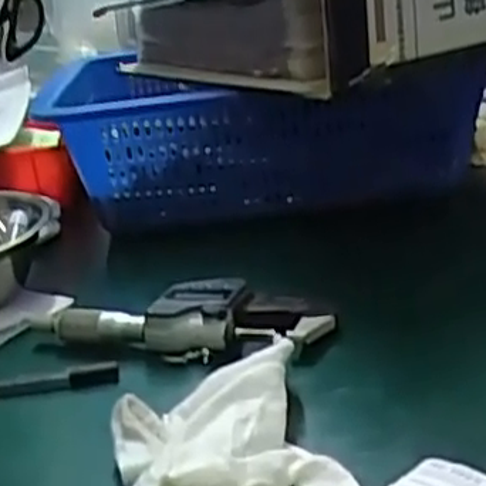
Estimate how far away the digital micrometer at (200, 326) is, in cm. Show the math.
Opposite edges: (29, 324), (335, 315)
Actual span ≈ 15.7 cm
Apparent span = √((335 − 29)² + (324 − 315)²) = 306 px
Focal length ≈ 900 px
Distance from the camera = focal length × actual span / apparent span = 900 × 15.7 / 306 = 46.2 cm
